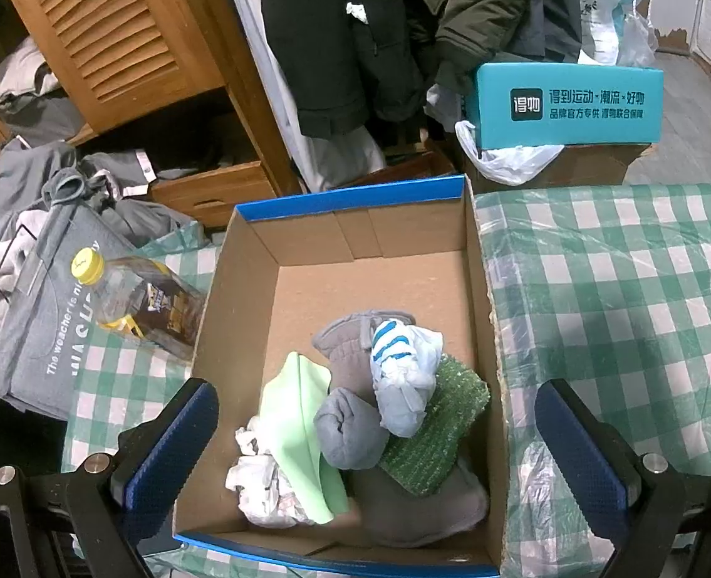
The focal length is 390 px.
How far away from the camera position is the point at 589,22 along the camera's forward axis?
1.355ft

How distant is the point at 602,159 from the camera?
1.804 feet

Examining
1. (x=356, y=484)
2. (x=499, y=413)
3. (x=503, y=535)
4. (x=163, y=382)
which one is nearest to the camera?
(x=503, y=535)

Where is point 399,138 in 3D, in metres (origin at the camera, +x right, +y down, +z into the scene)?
(0.107, -0.367, 0.886)

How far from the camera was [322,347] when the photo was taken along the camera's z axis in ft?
1.12

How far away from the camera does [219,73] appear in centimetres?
60.1

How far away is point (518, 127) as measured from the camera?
1.654 feet

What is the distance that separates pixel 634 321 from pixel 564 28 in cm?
43.8

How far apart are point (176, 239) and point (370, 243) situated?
390 mm

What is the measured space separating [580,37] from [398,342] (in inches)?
20.56

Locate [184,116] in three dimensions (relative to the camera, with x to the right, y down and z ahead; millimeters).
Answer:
(-531, -518, 1006)

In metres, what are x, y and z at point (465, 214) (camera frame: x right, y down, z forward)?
(0.103, -0.070, 0.346)

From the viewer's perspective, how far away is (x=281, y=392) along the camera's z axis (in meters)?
0.34

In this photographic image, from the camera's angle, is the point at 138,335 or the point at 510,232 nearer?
the point at 138,335

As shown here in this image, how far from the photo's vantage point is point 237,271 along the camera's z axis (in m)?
0.36

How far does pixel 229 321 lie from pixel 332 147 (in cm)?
54.6

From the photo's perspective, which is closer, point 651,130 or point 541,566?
point 541,566

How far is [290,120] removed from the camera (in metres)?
0.66

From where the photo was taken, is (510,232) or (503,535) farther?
(510,232)

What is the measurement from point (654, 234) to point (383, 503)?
417 millimetres

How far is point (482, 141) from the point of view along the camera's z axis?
52.8 centimetres

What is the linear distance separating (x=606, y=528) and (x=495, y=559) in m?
0.17

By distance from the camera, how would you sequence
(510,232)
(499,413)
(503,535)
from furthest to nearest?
1. (510,232)
2. (499,413)
3. (503,535)
